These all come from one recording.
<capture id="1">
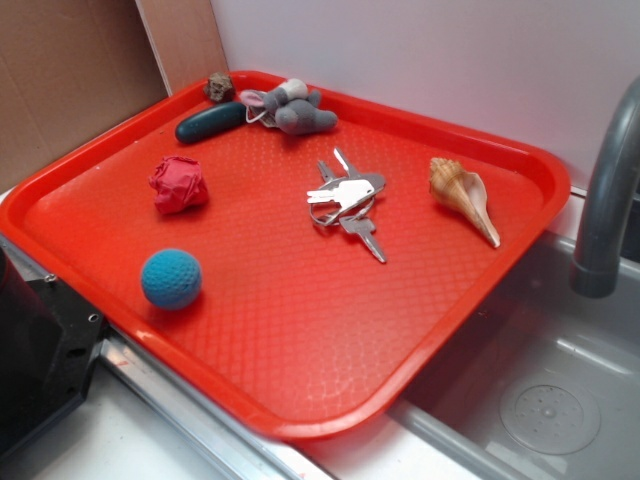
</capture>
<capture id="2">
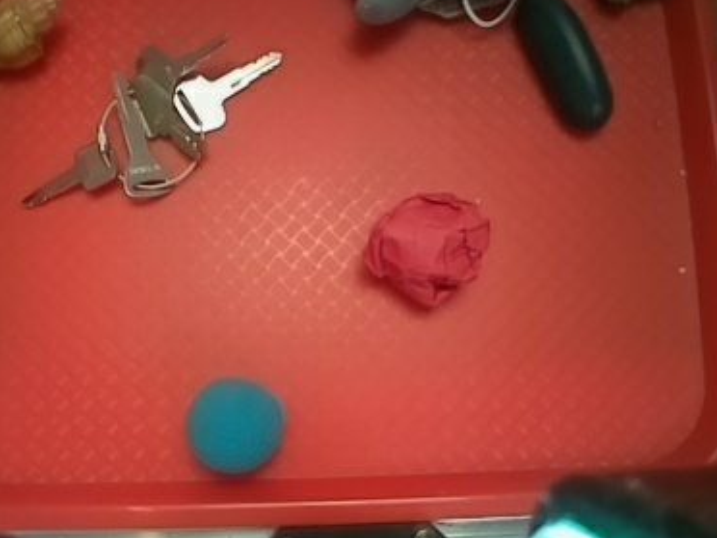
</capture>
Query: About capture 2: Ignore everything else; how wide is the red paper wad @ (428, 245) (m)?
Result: 0.046
